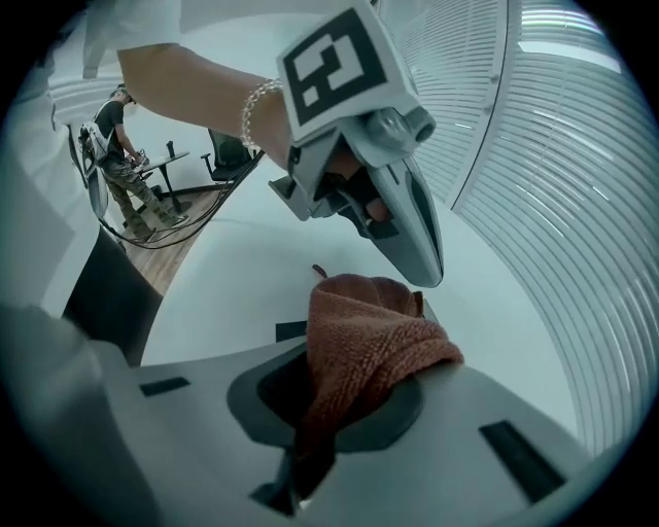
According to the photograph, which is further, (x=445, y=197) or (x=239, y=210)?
(x=445, y=197)

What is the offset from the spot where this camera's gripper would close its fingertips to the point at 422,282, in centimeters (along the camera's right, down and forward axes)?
(7.6, -3.7, 0.2)

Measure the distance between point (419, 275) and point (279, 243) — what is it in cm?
18.1

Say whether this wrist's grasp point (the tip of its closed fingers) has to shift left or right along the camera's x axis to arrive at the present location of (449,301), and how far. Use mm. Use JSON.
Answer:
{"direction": "right", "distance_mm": 169}

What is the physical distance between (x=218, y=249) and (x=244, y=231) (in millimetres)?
51

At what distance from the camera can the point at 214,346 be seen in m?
0.113

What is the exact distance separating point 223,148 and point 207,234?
199.4 cm

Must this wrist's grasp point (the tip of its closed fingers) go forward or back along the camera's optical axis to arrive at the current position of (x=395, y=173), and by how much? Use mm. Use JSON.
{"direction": "back", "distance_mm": 24}

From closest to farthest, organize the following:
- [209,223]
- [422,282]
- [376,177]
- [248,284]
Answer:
[376,177], [422,282], [248,284], [209,223]

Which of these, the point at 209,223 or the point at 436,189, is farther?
the point at 436,189

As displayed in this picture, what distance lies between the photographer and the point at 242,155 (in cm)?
148.6

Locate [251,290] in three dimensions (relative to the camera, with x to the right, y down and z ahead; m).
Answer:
(-0.088, 0.033, 0.158)

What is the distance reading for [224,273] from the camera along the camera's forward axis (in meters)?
0.168

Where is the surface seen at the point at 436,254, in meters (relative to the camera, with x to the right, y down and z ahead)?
(0.078, -0.005, 0.104)

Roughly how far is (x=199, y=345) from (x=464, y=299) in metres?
0.333

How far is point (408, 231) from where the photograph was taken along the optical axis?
0.290 ft

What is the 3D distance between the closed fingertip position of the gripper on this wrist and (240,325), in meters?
0.085

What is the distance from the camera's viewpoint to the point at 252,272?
0.175 metres

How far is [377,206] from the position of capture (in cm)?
8.8

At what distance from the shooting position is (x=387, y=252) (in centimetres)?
10.4

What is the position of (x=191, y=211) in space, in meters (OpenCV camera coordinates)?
(-1.644, -0.578, 1.403)

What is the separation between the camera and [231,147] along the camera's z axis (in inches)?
54.09

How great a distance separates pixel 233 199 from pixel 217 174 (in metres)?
1.657

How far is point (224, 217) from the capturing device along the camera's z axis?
245 mm

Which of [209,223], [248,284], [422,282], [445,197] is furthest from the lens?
[445,197]

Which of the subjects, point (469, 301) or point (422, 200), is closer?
point (422, 200)

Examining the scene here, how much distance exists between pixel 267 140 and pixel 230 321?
0.544 feet
